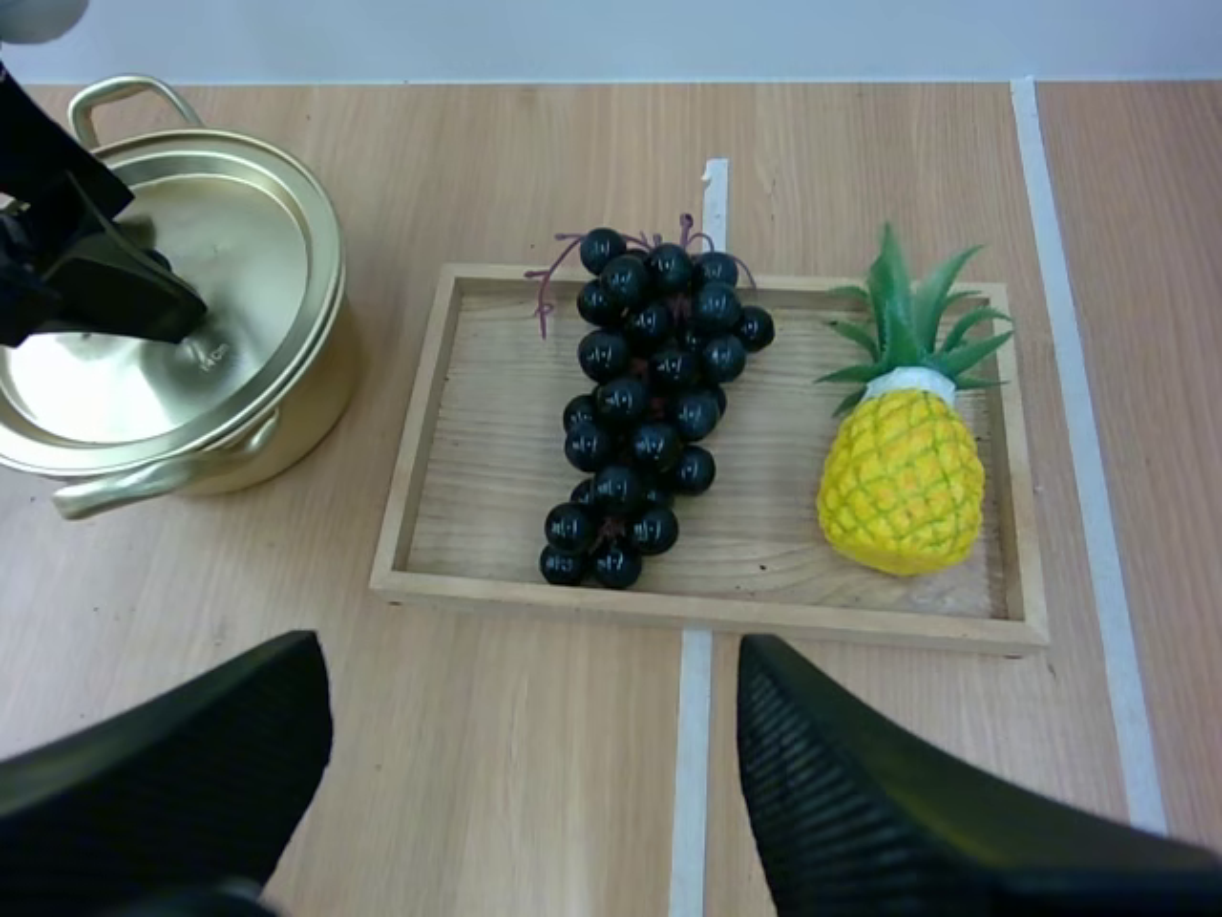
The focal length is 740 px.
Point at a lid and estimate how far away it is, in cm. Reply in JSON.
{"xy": [243, 224], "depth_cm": 31.2}
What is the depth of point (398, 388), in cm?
35.9
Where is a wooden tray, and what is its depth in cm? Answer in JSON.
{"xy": [482, 469], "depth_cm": 33.0}
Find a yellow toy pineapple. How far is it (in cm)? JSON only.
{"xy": [902, 488], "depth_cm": 25.1}
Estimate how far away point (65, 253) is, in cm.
24.8
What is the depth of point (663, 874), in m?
0.271
